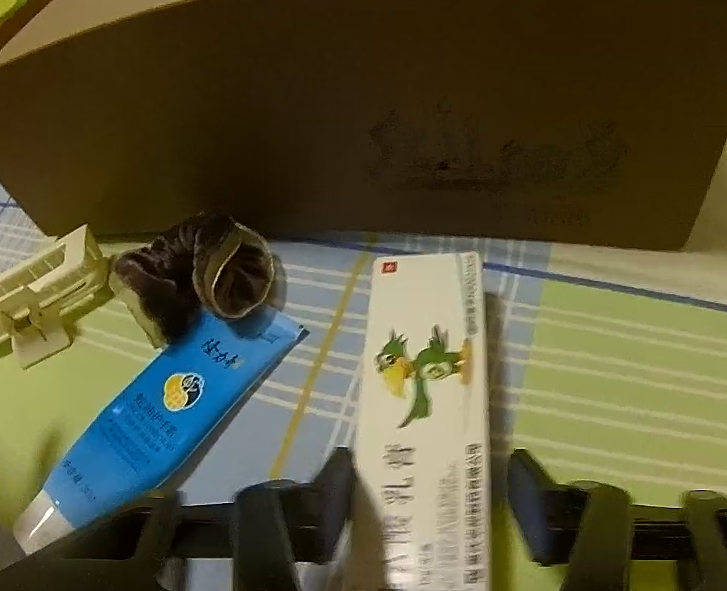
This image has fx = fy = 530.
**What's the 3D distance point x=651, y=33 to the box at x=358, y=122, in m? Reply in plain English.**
Best guess: 0.098 meters.

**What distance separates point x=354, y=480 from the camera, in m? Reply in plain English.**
Somewhere near 0.147 meters.

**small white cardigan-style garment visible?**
no

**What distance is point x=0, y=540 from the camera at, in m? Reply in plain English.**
The depth is 0.188 meters.

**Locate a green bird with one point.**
x=437, y=362

